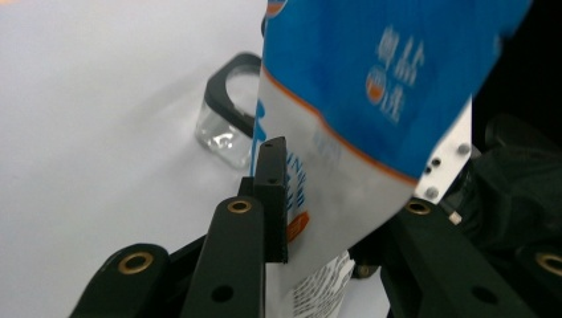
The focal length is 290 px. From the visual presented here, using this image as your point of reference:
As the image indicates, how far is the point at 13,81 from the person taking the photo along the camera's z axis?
10.22 inches

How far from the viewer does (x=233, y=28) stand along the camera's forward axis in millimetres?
399

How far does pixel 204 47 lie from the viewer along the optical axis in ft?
1.19

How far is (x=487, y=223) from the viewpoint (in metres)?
0.25

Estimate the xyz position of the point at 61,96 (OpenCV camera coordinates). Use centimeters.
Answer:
(-20.8, -6.0, 27.0)

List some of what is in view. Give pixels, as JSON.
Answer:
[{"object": "pouch", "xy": [370, 133]}]

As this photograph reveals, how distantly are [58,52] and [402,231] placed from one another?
0.36 metres

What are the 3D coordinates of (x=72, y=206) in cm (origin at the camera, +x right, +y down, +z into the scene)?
(-17.1, 3.8, 23.4)

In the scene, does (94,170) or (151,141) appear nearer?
(94,170)

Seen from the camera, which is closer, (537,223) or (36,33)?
(537,223)

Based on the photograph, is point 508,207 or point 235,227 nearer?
point 235,227

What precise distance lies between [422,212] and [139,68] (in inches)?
12.96

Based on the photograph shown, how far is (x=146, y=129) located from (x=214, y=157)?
7.2cm

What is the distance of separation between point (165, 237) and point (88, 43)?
0.742 ft

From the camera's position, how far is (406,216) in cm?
7.0

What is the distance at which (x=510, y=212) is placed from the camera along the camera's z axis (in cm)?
25.3

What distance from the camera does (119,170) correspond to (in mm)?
261

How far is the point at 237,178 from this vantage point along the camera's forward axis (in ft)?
0.99
